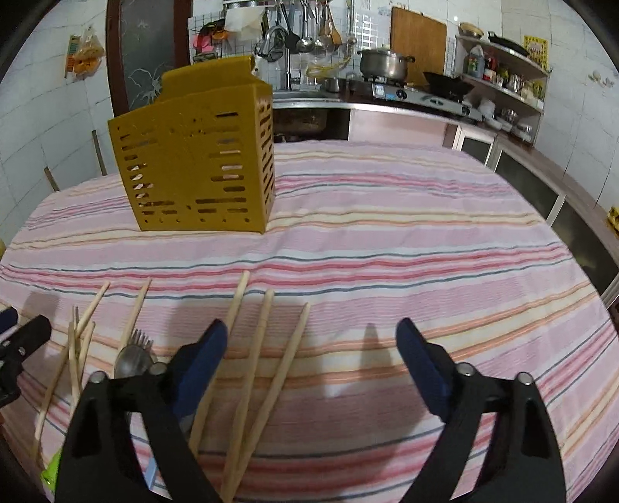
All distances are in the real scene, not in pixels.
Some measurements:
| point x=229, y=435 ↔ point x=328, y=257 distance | 14.6cm. |
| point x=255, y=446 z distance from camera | 9.3cm. |
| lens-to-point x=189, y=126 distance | 15.1cm. |
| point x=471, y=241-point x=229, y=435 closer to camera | Point x=229, y=435. |
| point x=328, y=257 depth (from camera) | 19.0cm. |
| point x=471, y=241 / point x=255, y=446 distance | 25.4cm. |
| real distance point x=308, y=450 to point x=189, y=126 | 23.1cm. |
